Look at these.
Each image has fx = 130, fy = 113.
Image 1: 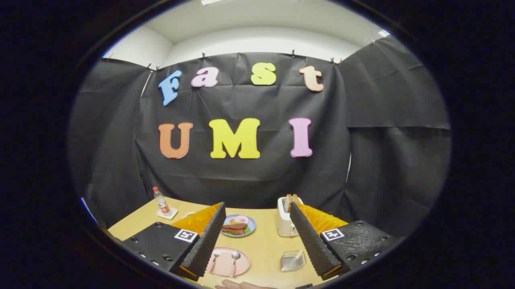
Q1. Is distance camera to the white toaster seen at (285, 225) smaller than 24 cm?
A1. no

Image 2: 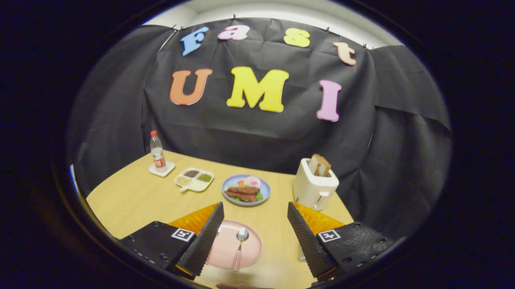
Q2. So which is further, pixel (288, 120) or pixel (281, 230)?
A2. pixel (288, 120)

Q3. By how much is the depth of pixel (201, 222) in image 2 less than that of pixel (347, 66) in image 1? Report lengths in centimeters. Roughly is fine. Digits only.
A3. 59

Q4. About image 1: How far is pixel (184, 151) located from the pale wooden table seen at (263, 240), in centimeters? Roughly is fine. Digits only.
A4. 83

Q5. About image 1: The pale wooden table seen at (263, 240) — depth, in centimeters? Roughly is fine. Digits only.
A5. 46

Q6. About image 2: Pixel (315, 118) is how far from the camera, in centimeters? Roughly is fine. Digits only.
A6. 73

